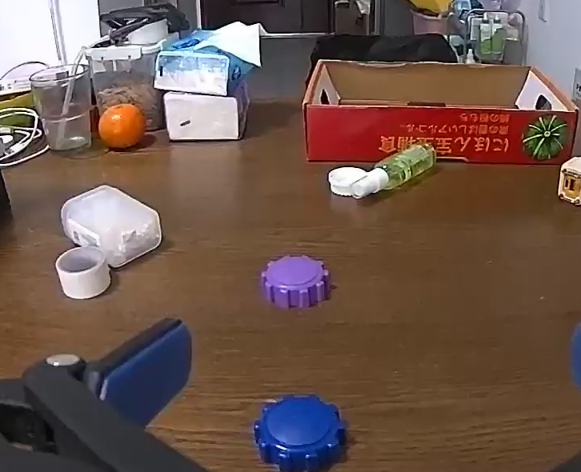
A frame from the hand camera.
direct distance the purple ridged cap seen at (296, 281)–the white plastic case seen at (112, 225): 183 mm
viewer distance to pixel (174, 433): 368 mm
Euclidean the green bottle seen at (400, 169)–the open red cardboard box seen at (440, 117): 92 mm
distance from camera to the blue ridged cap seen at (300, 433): 339 mm
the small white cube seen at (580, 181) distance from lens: 581 mm
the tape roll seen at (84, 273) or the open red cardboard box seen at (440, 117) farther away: the open red cardboard box
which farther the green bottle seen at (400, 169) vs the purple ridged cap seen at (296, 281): the green bottle
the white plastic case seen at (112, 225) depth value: 535 mm
